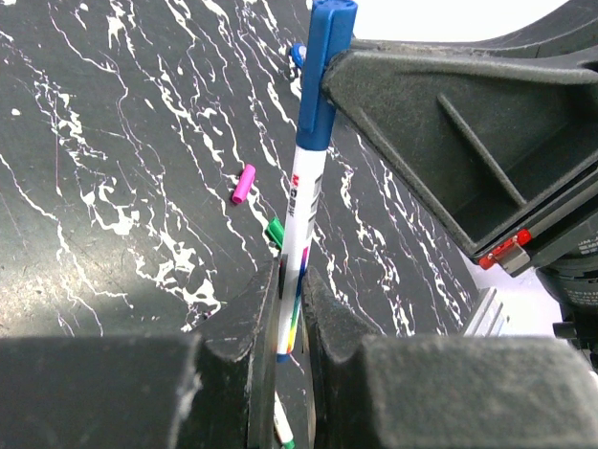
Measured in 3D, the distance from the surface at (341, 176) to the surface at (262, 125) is 5.1 in.
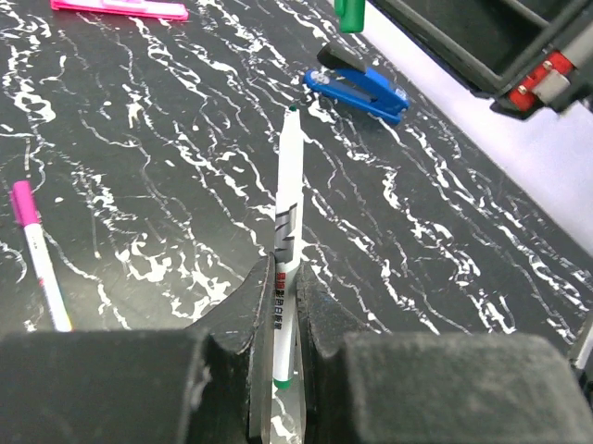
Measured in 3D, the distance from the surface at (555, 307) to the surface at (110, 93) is 22.5 in.
